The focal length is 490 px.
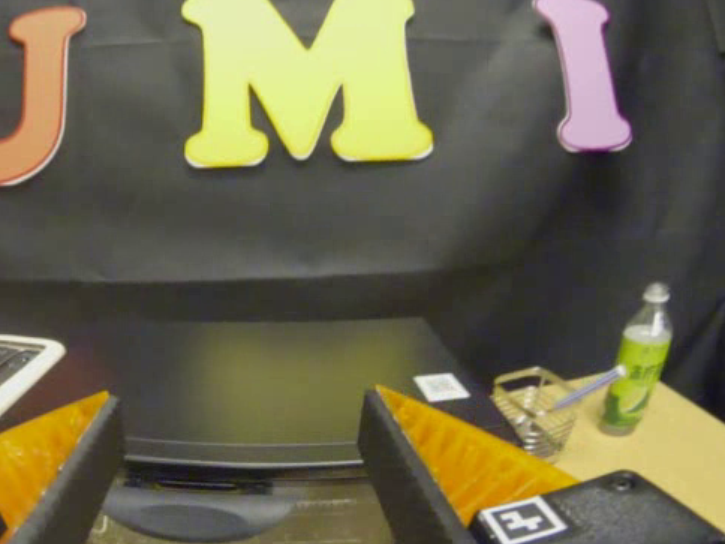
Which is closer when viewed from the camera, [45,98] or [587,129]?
[45,98]

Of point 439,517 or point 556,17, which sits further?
point 556,17

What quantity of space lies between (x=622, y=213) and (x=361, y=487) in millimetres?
686

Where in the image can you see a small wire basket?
(535,406)

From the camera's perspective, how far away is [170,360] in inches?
13.45

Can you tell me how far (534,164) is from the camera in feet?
2.172

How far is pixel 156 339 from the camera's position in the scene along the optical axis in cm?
37.9

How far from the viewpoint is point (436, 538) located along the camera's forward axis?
0.279 ft

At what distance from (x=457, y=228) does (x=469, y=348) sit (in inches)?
7.81

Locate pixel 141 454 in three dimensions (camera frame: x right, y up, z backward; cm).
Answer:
(-10.9, -11.5, -22.4)

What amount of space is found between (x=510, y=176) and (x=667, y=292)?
0.304 meters

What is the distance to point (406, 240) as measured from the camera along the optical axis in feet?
2.100

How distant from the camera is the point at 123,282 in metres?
0.576

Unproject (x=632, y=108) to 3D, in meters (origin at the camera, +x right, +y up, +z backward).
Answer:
(0.479, 0.290, -0.701)

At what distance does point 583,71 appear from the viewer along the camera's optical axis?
661 millimetres

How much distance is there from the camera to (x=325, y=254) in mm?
621

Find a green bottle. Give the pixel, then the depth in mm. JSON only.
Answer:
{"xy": [643, 363], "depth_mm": 446}

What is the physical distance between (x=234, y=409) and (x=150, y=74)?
0.534m

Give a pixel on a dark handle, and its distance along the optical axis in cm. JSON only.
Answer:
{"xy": [184, 520], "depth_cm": 21.4}

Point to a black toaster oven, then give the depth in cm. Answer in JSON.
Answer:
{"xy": [252, 382], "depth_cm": 31.8}
